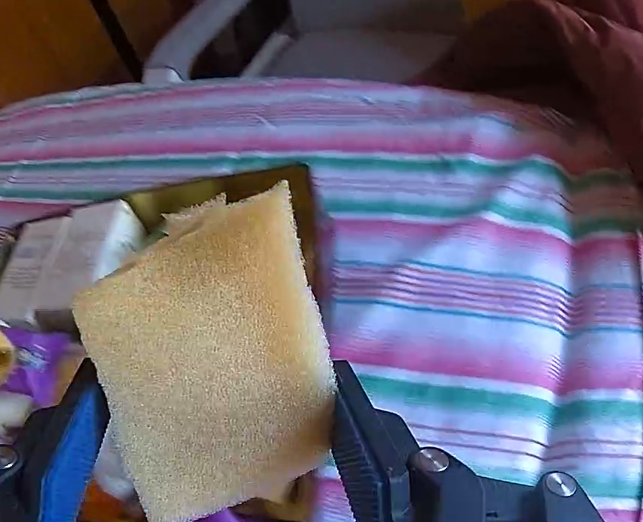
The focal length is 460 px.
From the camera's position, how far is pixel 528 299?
0.283 meters

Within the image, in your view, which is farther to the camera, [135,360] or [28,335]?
[28,335]

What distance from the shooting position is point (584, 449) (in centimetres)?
22.4

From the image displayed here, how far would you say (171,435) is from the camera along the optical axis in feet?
0.343

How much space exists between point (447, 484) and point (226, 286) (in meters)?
0.067

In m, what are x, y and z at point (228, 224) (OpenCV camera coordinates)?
(-0.023, -0.009, 0.111)

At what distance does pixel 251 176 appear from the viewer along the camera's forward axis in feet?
1.059

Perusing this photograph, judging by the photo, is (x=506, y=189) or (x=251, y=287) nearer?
(x=251, y=287)

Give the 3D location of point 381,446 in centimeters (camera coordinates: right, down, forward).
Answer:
(1.3, 3.6, 8.6)

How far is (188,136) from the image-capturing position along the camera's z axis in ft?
1.422

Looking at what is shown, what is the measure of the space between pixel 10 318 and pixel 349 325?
9.08 inches

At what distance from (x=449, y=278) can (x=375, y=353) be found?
7.1 cm

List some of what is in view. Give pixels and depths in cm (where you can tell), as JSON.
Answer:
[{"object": "tray", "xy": [295, 180]}, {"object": "yellow sponge", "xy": [208, 344], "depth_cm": 10.7}]

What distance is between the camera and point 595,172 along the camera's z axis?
33.7cm

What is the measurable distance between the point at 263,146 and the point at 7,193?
302 mm

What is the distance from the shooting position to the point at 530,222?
0.316m

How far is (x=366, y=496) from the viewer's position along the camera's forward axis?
0.082 meters

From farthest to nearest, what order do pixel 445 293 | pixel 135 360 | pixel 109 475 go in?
pixel 445 293
pixel 109 475
pixel 135 360
